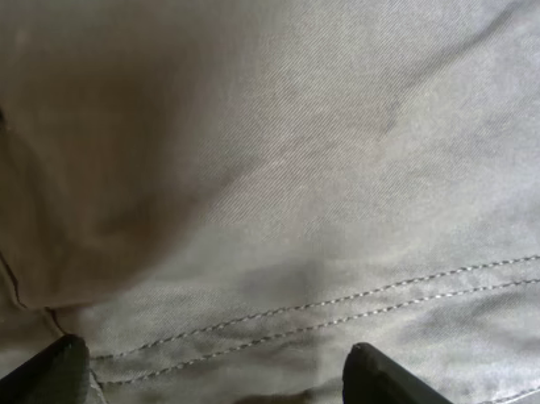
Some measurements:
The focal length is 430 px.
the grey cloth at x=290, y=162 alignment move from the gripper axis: 2 centimetres to the right, 4 centimetres up
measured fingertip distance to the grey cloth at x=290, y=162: 5 centimetres
